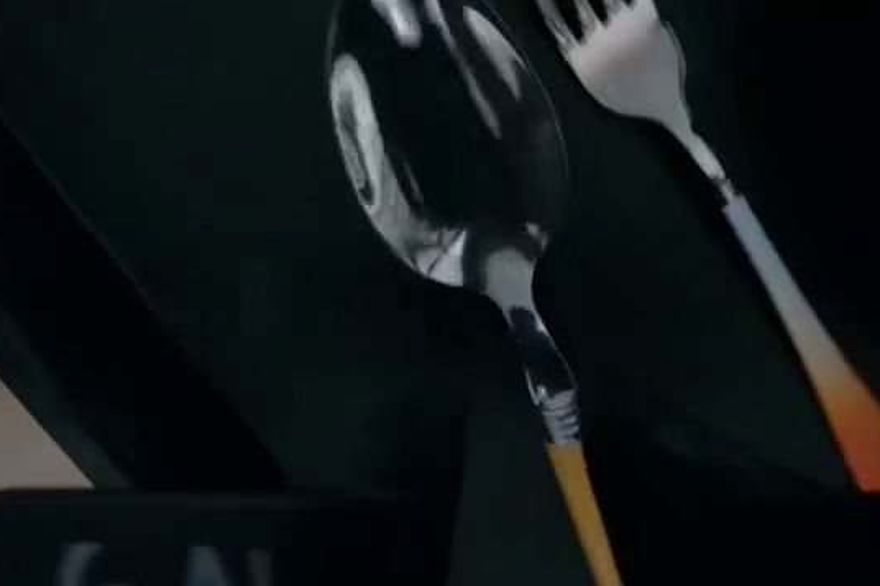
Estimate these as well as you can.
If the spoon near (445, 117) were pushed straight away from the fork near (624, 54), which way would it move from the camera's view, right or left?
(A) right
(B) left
B
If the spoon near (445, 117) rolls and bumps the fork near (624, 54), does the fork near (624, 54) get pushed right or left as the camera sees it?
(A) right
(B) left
A
